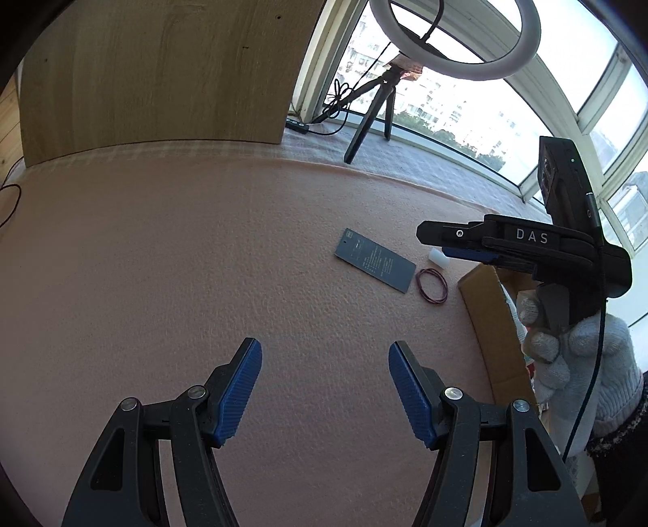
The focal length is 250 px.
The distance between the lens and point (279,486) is 13.8 cm.
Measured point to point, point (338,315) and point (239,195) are 17.7 cm apart.
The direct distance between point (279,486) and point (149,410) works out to 13.8 cm.
